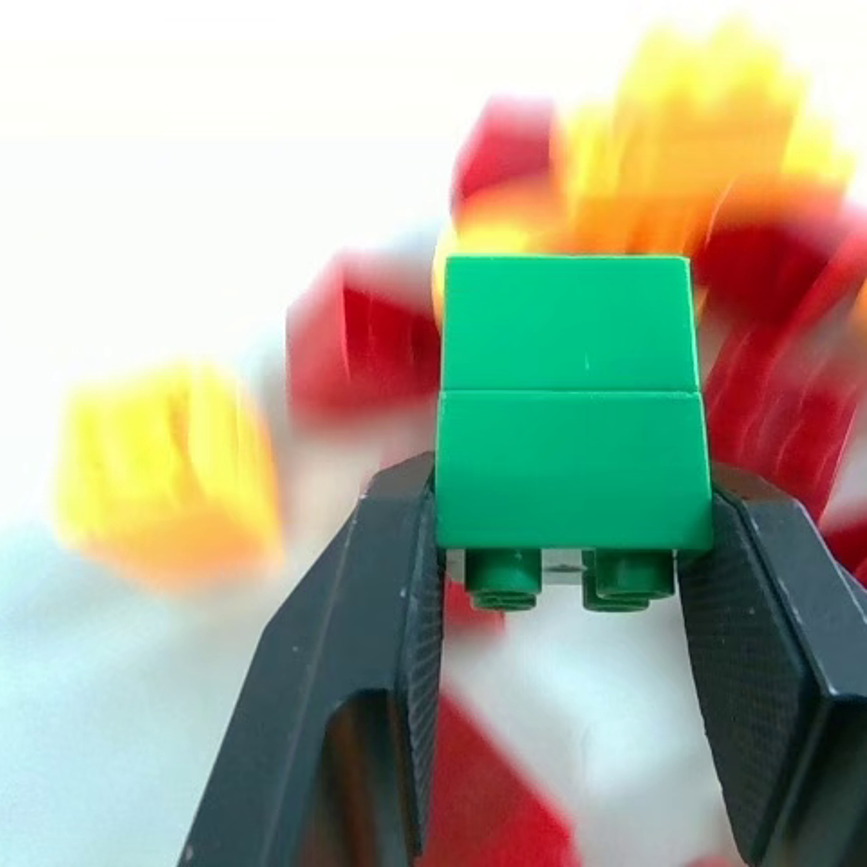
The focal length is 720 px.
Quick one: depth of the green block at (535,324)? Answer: About 0.091 metres.
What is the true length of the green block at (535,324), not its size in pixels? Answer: About 0.031 metres.
